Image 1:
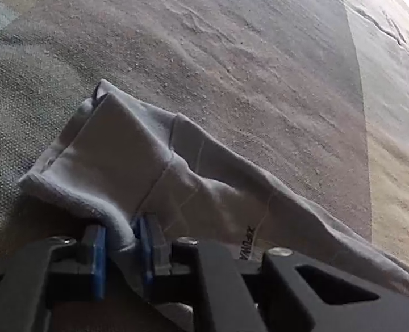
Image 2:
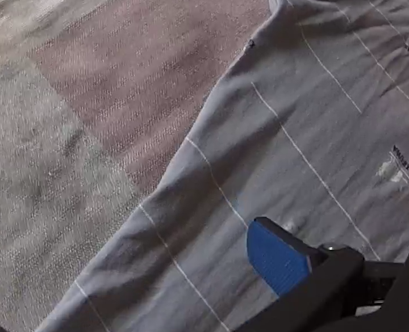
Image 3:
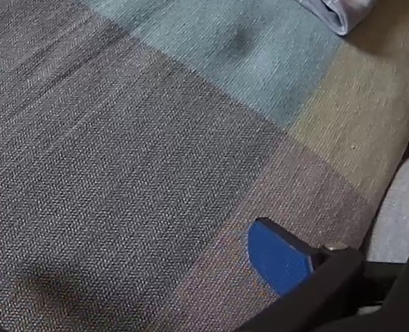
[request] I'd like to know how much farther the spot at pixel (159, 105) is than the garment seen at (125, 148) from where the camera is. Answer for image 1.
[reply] Roughly 2.2 inches farther from the camera.
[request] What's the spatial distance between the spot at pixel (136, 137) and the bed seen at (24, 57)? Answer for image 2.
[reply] ~3.0 inches
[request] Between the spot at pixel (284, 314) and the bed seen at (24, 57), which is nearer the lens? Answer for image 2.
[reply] The spot at pixel (284, 314) is nearer.
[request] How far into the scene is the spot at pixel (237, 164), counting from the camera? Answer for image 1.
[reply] It's about 7.1 inches away.
